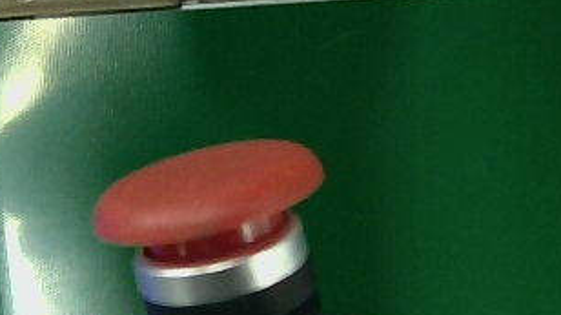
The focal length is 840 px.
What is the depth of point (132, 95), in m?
0.28
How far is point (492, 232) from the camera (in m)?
0.29
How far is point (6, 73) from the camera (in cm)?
27.6
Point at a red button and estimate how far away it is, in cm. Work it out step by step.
Position in the image: (203, 193)
Edges: (92, 217), (321, 171)
Size in the image = sqrt((321 - 92)^2 + (217 - 171)^2) = 234 px
True size: about 3.9 cm
Distance = focal length * true size / size in the image = 840 * 3.9 / 234 = 14.0 cm
